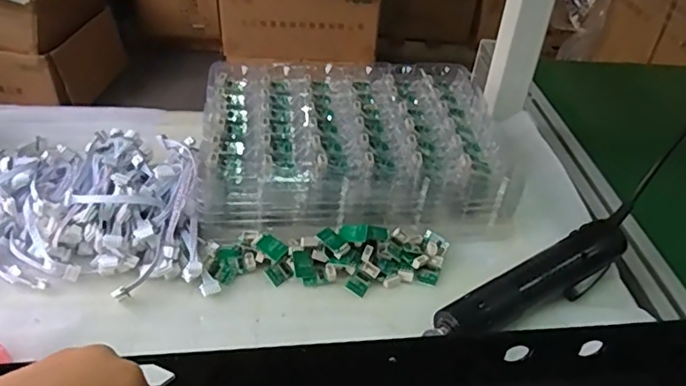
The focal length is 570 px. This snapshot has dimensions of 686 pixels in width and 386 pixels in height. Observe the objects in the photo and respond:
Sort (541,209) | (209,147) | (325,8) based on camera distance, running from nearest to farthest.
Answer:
(209,147) → (541,209) → (325,8)

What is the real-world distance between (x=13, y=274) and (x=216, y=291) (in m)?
0.15

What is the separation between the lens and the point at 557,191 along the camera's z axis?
22.64 inches

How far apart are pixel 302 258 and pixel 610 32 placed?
7.268 ft

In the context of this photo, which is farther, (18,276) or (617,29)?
(617,29)

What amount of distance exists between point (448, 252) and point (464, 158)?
8.7 cm

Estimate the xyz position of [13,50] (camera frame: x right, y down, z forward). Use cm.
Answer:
(-117.6, -51.1, 204.3)

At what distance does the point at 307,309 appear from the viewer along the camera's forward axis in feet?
1.45

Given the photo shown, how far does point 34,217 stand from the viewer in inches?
17.81

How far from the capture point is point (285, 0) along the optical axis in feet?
6.70

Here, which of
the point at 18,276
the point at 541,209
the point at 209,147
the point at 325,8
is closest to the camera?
the point at 18,276

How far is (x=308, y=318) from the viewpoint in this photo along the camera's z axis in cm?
43.6

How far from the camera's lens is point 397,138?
0.54 m

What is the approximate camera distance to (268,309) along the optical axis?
43.8cm

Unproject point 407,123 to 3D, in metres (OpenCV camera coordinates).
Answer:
(0.063, -0.068, 0.559)

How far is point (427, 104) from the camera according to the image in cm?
59.1

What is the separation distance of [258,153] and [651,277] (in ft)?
1.21

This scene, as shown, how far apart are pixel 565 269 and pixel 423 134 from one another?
0.18m

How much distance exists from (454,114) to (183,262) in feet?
0.98

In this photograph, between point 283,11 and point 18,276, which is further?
point 283,11

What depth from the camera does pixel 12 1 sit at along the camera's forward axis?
1952 mm

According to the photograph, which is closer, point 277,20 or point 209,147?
point 209,147

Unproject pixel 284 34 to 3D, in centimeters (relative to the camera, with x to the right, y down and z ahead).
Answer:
(-21.9, -59.0, 212.2)
